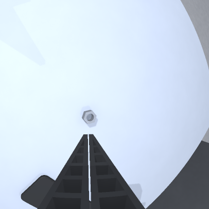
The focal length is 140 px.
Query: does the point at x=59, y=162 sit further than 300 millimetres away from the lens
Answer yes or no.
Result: no
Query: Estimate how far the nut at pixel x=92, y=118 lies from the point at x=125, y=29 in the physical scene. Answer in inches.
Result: 6.9 inches
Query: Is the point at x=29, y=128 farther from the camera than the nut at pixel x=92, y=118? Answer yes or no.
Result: no
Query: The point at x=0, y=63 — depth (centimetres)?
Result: 15.9 centimetres
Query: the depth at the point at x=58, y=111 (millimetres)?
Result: 207 millimetres
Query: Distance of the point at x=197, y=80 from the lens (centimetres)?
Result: 37.1 centimetres
